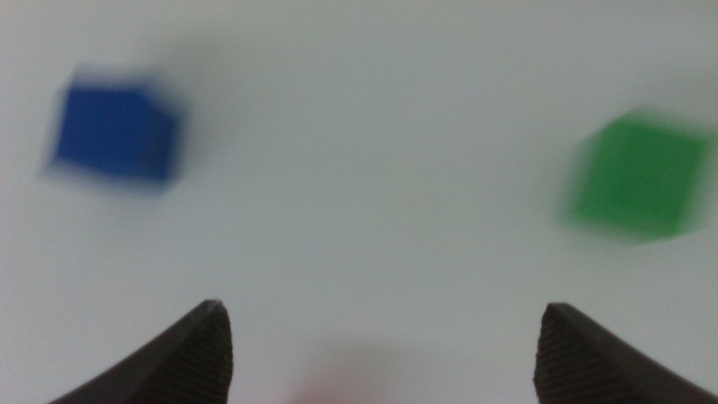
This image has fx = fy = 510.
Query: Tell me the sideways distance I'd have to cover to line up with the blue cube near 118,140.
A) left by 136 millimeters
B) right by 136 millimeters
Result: A) left by 136 millimeters
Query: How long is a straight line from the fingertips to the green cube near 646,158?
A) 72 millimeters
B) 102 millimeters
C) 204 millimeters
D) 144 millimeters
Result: C) 204 millimeters
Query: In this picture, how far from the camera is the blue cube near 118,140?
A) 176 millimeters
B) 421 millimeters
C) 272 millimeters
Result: C) 272 millimeters
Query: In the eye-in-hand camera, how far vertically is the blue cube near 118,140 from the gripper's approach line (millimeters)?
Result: up by 7 millimeters
